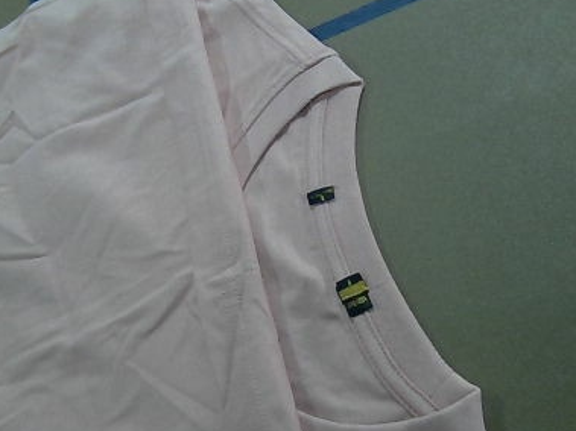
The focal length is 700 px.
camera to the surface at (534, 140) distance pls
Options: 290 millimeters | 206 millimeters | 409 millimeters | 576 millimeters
290 millimeters
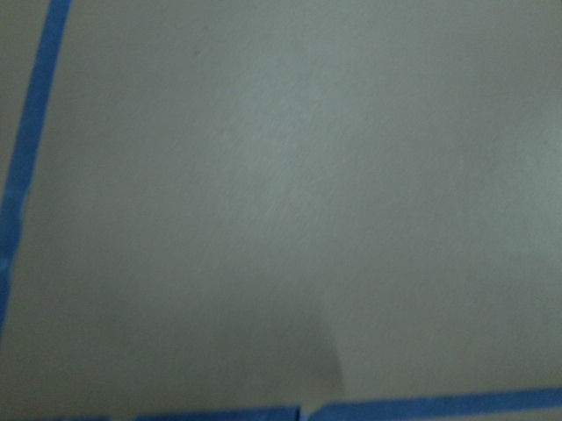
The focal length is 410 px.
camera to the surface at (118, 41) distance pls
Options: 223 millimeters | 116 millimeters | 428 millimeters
223 millimeters
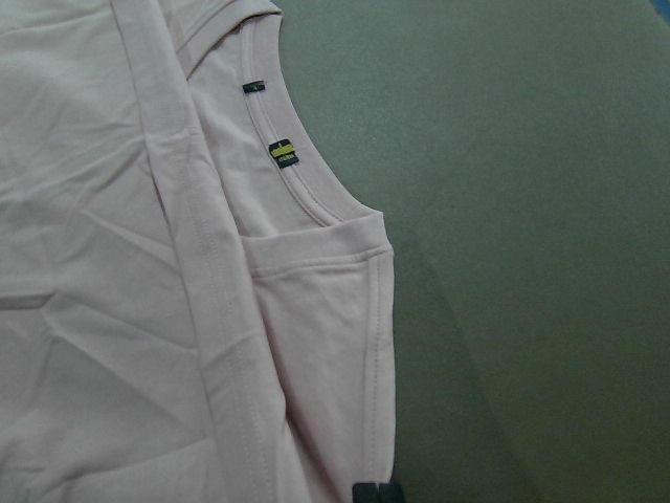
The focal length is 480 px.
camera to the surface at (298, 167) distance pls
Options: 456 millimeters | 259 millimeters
259 millimeters
